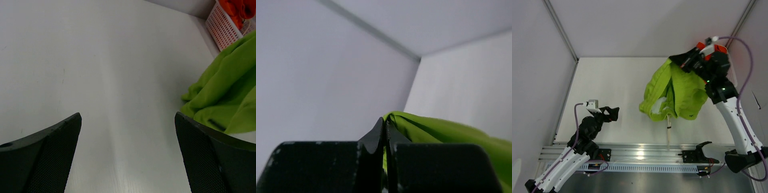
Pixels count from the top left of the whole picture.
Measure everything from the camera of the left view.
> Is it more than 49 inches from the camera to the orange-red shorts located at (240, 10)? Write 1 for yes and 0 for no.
0
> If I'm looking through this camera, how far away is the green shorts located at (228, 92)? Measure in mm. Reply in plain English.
The green shorts located at (228, 92) has a depth from the camera of 327 millimetres.
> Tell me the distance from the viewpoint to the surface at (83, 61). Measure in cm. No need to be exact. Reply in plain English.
The camera is separated from the surface at (83, 61) by 35 centimetres.
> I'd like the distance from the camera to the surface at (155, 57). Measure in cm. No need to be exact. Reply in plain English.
In camera coordinates, the surface at (155, 57) has a depth of 46 centimetres.
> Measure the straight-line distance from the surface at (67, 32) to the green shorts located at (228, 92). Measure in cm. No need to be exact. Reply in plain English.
A string stretched from the surface at (67, 32) to the green shorts located at (228, 92) would measure 39 centimetres.
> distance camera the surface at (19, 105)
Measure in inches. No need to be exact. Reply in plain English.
The camera is separated from the surface at (19, 105) by 10 inches.
